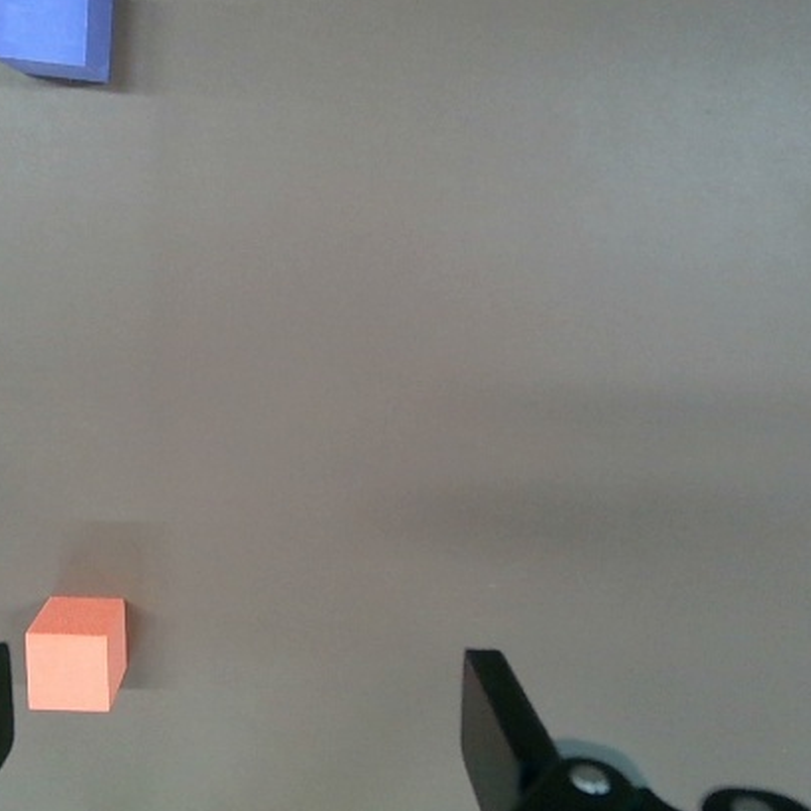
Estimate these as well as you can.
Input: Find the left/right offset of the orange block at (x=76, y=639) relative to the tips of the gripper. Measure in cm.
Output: left 14.5
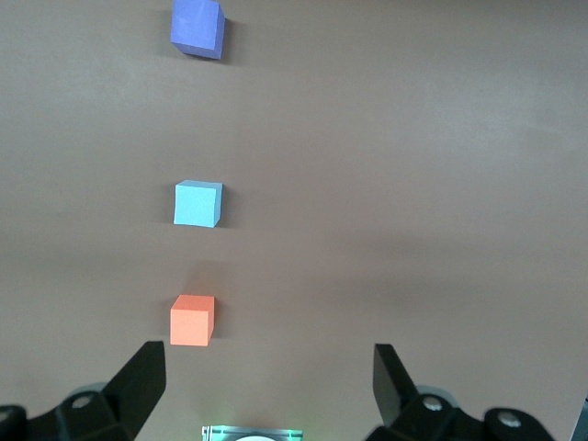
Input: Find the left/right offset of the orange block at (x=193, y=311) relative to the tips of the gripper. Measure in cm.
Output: left 15.1
